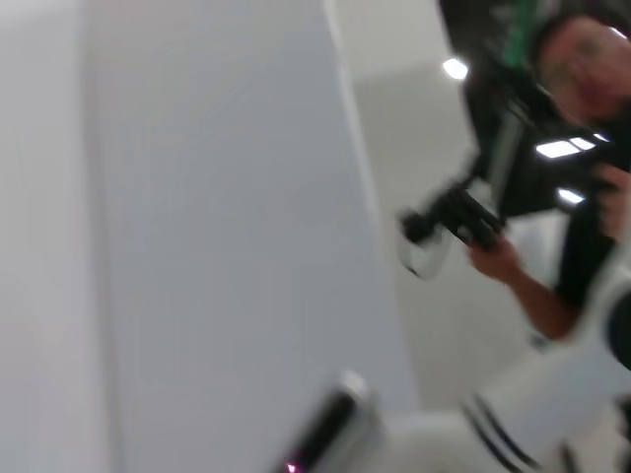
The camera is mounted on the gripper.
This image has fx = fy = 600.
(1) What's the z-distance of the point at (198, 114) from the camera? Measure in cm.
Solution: roughly 88.2 centimeters
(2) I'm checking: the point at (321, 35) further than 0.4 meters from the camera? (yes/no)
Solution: yes
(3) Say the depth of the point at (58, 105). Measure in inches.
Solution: roughly 31.4 inches
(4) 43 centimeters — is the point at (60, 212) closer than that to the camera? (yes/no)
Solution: no
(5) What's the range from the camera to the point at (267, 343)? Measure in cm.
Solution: roughly 77.0 centimeters
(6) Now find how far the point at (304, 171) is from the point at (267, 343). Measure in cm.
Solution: roughly 23.4 centimeters
